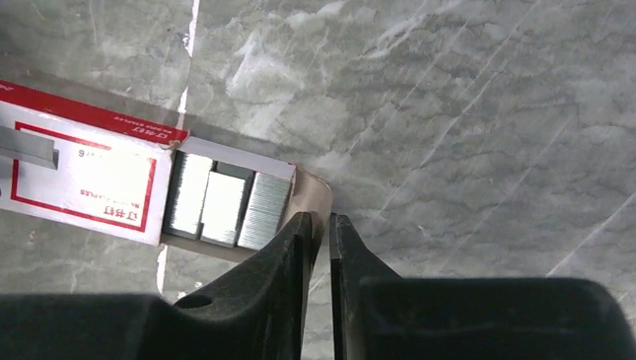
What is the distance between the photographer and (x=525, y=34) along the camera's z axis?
13.6 centimetres

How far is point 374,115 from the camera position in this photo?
0.480 feet

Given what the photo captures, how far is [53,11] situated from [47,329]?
136mm

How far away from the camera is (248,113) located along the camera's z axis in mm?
147

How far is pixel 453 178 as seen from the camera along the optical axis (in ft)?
0.507

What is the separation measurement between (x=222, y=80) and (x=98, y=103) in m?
0.043

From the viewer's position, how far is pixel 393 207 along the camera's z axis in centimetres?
15.9

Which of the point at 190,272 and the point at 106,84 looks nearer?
the point at 106,84

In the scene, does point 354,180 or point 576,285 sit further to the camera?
point 354,180

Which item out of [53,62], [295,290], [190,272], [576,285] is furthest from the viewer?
[190,272]

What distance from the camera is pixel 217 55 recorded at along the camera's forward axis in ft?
0.459

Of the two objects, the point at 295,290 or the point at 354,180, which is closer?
the point at 295,290

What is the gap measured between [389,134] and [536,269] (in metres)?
0.084

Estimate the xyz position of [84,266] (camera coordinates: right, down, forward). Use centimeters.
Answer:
(-9.0, 3.3, 16.9)

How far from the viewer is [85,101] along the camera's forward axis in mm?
145

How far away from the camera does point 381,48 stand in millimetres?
138

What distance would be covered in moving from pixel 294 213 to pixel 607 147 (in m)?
0.116

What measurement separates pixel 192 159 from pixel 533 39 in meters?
0.119

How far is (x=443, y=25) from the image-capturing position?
5.34 inches

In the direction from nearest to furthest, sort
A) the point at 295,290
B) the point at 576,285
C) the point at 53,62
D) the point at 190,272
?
1. the point at 576,285
2. the point at 295,290
3. the point at 53,62
4. the point at 190,272

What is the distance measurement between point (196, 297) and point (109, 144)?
7.7 cm

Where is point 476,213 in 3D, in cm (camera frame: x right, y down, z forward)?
(6.0, 1.3, 15.9)

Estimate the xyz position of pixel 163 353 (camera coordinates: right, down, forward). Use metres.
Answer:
(-0.013, 0.015, 0.038)
